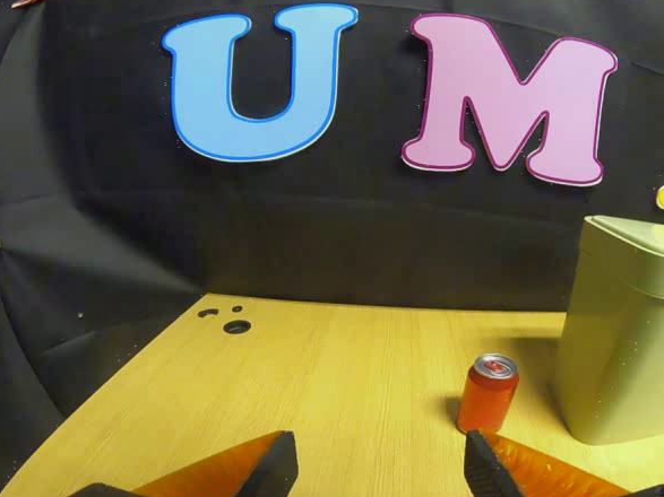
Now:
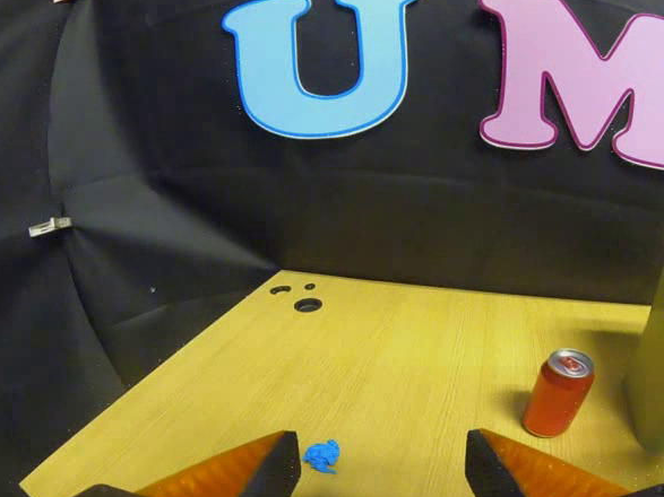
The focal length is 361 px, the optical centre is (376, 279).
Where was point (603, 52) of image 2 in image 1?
[523, 76]
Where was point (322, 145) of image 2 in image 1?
[250, 167]
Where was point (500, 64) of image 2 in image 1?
[425, 90]
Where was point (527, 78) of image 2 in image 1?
[449, 103]
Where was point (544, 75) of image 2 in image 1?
[465, 99]
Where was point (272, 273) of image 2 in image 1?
[198, 297]
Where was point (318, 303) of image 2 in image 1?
[247, 324]
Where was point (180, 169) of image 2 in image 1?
[109, 190]
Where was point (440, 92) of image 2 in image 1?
[367, 115]
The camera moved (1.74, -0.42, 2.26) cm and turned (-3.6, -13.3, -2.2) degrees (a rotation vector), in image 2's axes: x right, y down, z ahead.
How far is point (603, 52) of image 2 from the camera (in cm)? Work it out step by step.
Match in image 1: (523, 76)
Lens distortion: too large to triangulate
Depth ≈ 34.7 cm
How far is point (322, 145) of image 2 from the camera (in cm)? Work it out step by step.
Match in image 1: (250, 167)
Lens distortion: too large to triangulate
Depth ≈ 56.3 cm
